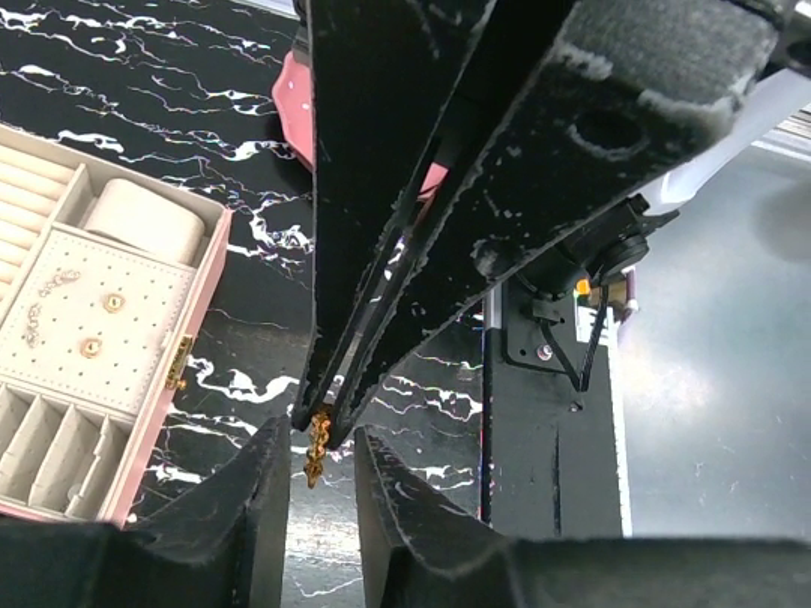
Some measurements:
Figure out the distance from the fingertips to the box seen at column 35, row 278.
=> roughly 11.4 in
